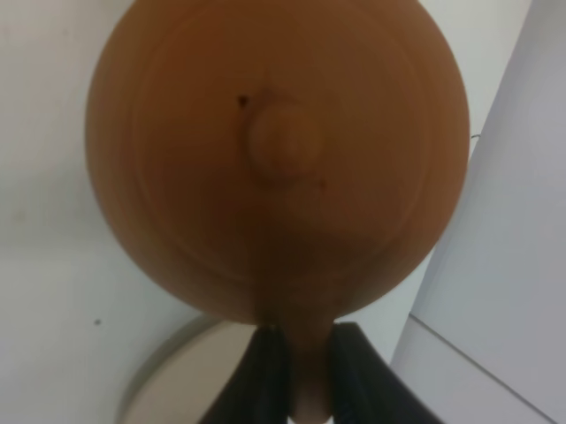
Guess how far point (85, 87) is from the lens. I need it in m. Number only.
0.17
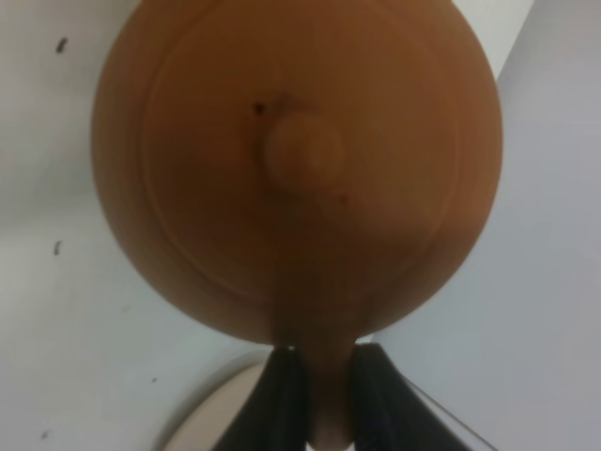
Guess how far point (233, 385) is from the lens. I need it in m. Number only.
0.35
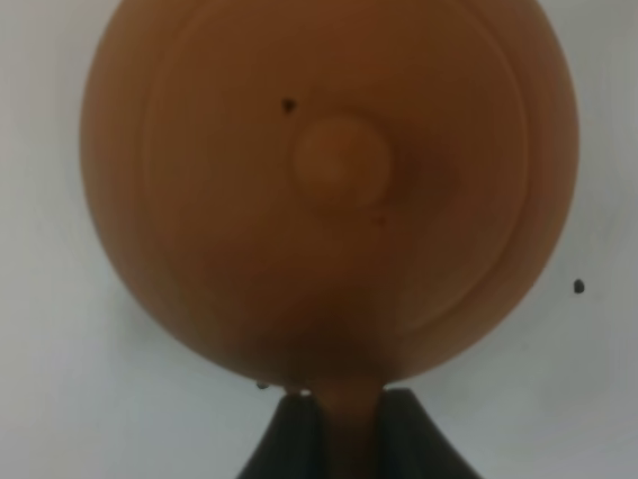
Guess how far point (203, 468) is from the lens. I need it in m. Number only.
0.17
